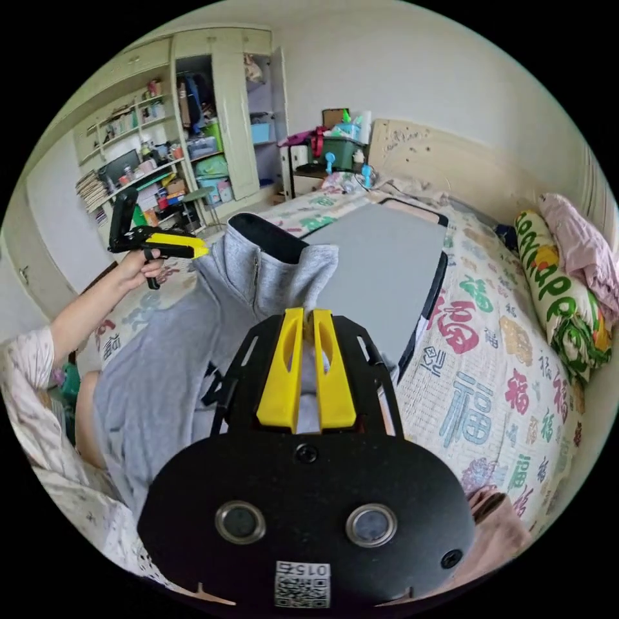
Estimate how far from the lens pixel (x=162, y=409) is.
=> ~31.2 cm
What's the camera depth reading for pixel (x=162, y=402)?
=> ~32.5 cm
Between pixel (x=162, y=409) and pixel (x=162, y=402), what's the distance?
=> ~1.9 cm
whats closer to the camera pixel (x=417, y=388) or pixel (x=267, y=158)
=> pixel (x=417, y=388)
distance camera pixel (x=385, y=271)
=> ~57.6 cm
